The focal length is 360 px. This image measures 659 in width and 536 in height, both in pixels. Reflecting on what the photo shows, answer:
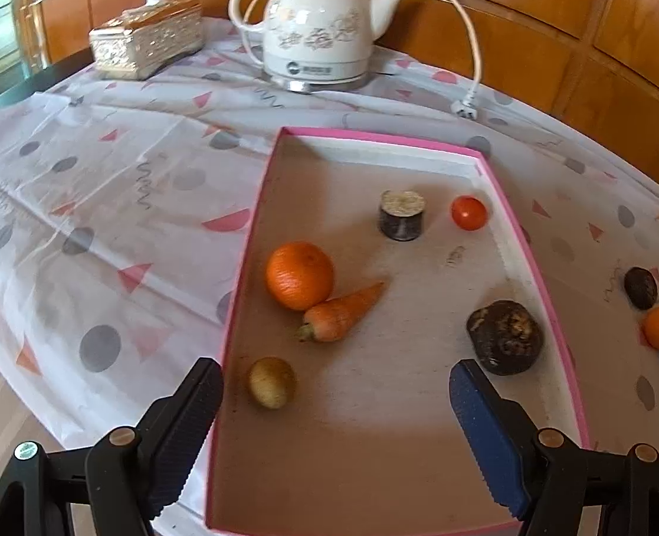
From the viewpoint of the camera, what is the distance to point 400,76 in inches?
19.08

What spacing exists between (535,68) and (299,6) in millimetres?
343

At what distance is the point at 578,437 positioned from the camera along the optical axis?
14.6 centimetres

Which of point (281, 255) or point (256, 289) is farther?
point (256, 289)

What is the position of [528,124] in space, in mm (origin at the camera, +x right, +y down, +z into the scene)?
(287, -207, 437)

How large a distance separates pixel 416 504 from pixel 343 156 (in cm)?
27.6

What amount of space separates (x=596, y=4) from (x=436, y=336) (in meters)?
0.507

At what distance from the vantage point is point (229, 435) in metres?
0.159

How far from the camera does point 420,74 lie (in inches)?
18.48

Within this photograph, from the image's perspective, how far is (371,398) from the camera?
0.184 m

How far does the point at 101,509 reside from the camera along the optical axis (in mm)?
47

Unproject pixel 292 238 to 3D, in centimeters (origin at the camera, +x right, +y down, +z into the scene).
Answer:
(-2.5, -2.0, 25.2)

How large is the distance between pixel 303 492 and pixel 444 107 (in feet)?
1.515

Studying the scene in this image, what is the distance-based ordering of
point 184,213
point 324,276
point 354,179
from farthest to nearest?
point 354,179
point 184,213
point 324,276

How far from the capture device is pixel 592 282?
10.51 inches

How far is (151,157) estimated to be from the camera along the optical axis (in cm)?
31.1

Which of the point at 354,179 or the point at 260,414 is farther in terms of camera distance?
the point at 354,179
